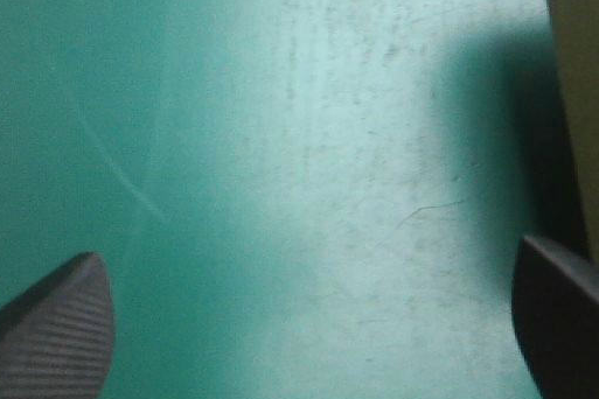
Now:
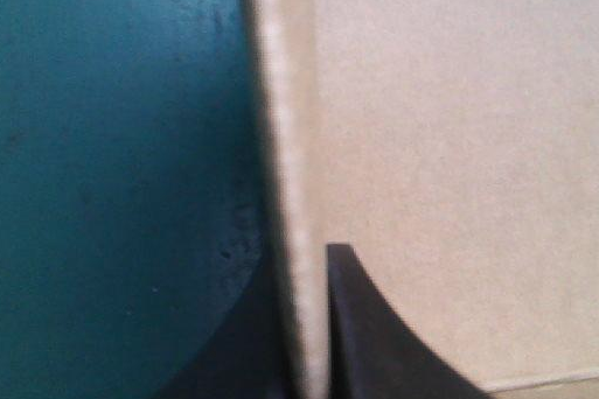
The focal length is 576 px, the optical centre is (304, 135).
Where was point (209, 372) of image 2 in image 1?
on the gripper
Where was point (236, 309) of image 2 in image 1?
on the gripper
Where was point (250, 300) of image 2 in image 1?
on the gripper
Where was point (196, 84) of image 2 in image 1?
[501, 28]
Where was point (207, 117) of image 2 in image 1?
[507, 49]
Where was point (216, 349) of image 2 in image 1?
on the gripper
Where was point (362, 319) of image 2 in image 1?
on the gripper
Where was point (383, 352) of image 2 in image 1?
on the gripper
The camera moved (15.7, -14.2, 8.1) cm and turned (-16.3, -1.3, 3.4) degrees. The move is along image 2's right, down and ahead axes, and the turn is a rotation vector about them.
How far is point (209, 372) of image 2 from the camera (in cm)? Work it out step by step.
Same point in image 1: it moves with the camera, so can't triangulate
Depth ≈ 7.4 cm
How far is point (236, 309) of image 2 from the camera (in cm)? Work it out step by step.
Same point in image 1: it moves with the camera, so can't triangulate
Depth ≈ 8.9 cm
